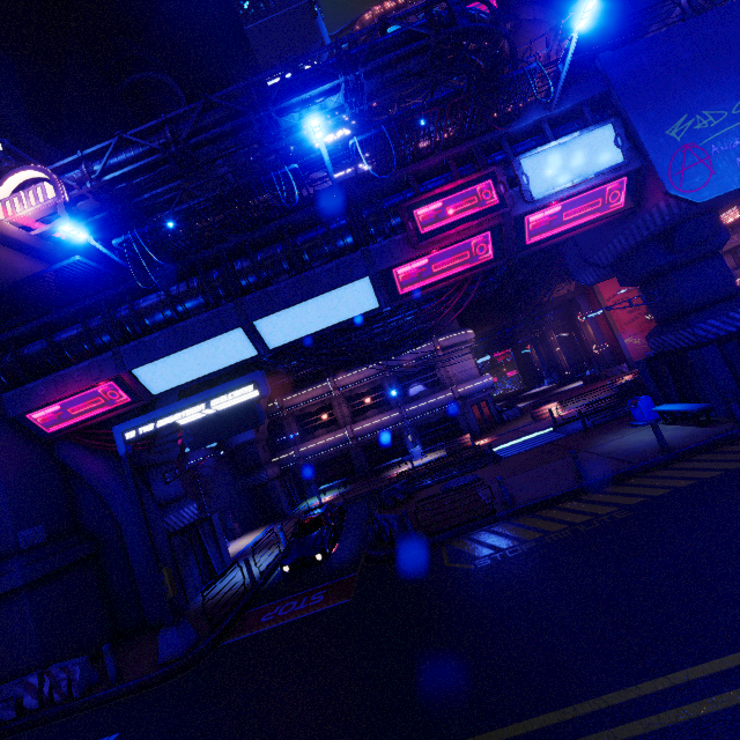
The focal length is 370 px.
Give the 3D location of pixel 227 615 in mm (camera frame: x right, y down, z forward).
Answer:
(-4903, 8436, 12703)

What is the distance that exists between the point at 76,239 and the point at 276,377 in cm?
1652

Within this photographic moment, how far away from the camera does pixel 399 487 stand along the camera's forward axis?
19406 mm

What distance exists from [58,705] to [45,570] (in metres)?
4.12

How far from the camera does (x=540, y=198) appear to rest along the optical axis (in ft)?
41.3

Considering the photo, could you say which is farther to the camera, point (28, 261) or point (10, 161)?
point (10, 161)

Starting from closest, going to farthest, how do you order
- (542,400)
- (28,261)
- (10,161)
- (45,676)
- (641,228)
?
(45,676)
(641,228)
(28,261)
(10,161)
(542,400)

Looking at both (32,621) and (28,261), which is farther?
(28,261)

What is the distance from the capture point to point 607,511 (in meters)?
10.4

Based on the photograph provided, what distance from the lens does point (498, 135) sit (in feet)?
42.9

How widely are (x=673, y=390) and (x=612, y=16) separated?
18.8 meters

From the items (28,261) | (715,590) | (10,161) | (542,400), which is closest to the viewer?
(715,590)

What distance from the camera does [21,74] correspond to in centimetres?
3819

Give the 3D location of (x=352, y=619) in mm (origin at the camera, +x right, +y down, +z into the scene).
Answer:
(-474, 6592, 9789)

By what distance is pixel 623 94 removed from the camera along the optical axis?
1266cm

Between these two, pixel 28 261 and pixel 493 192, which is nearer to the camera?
pixel 493 192

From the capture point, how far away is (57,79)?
37688mm

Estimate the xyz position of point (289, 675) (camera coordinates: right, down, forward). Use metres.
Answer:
(-1.81, 6.90, 8.34)

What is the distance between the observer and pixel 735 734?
4164mm

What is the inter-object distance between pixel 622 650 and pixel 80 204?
28521 mm

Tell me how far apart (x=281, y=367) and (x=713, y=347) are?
23.0 meters

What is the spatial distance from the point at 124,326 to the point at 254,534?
56.1 ft

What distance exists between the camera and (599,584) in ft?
24.7
